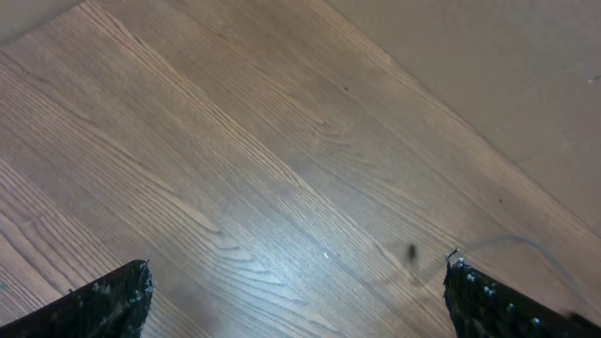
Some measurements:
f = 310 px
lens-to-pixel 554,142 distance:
0.620 m
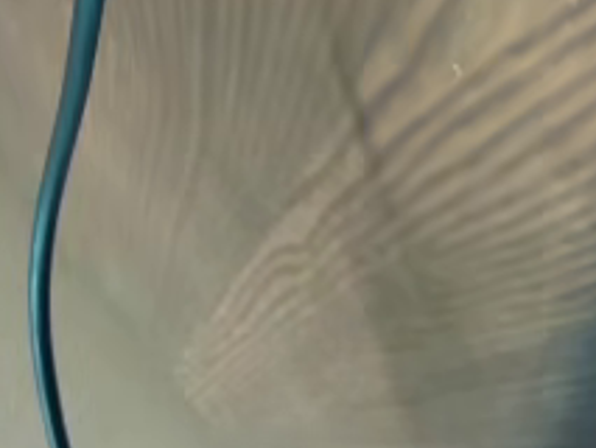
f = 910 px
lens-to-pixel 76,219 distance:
0.629 m
